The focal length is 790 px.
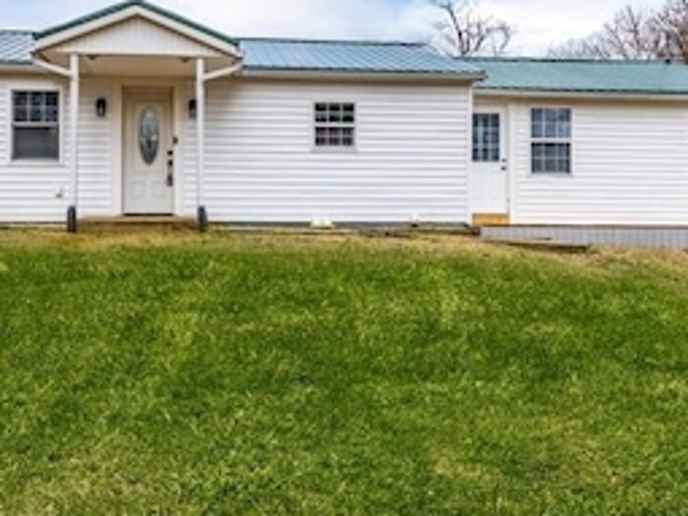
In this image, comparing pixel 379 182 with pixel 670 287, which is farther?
pixel 379 182

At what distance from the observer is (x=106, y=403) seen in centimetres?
533

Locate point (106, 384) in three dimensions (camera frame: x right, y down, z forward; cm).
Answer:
(-172, 90, 566)

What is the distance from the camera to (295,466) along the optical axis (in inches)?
182

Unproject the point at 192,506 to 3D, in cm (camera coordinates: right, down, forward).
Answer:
(-79, 125, 413)

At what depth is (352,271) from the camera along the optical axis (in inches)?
363

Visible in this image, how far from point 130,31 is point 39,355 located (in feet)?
22.7

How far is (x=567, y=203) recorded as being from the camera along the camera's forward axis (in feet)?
50.7

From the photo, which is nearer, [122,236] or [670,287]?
[670,287]

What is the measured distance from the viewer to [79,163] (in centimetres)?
1276

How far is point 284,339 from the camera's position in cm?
678

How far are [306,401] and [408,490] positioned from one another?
4.37 feet

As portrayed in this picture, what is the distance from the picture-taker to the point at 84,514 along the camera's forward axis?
401 cm

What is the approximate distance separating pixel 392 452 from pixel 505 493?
71cm

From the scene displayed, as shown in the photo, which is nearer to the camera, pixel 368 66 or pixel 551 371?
pixel 551 371

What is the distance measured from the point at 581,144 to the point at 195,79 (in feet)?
24.7

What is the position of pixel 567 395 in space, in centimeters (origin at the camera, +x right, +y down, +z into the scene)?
(158, 96, 598)

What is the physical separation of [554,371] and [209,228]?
7.38m

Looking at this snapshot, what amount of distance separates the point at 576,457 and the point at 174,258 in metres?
5.86

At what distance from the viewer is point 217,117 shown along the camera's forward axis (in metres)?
13.2

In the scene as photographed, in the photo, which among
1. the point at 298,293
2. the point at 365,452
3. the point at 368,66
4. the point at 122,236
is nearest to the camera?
the point at 365,452

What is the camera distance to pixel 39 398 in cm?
534

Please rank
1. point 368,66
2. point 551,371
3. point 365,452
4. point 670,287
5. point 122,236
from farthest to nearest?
point 368,66, point 122,236, point 670,287, point 551,371, point 365,452
